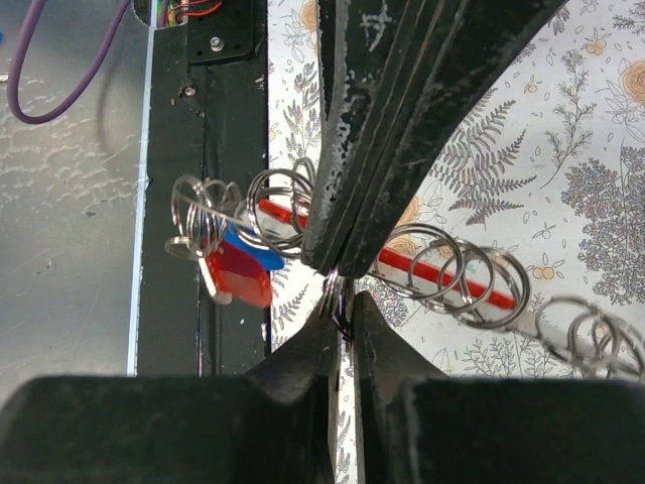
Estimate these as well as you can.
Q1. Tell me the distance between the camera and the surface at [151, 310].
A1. 402 mm

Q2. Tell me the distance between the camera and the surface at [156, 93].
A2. 454 mm

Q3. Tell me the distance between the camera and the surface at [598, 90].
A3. 359 mm

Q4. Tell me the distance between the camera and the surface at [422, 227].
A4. 361 mm

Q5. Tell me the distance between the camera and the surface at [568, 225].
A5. 340 mm

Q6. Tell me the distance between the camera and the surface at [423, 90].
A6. 70 mm

